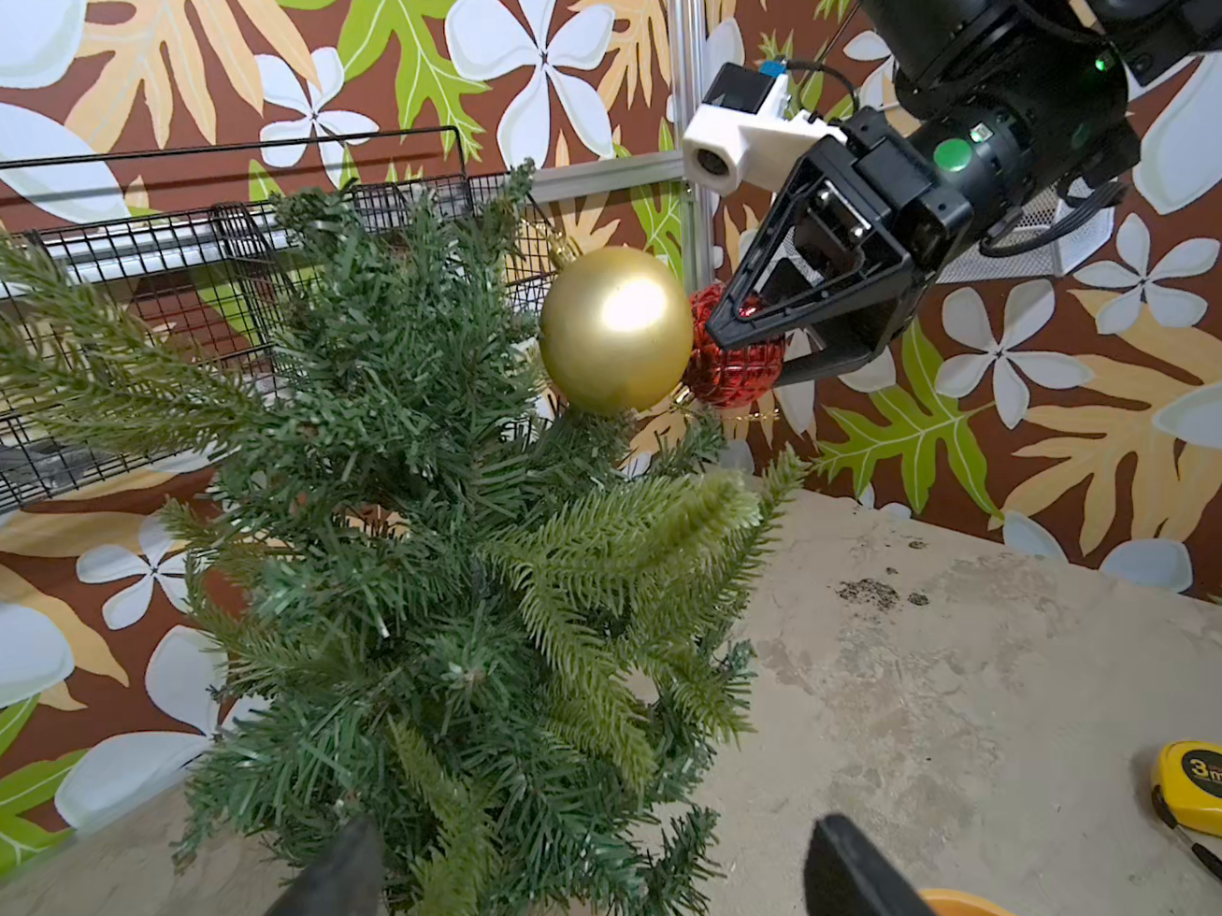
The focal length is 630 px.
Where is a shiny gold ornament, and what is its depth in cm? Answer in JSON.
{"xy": [616, 326], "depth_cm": 21.4}
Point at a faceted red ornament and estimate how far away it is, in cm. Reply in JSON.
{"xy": [735, 377], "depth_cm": 28.7}
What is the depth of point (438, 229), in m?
0.252
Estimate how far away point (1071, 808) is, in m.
0.411
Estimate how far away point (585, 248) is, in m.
0.759
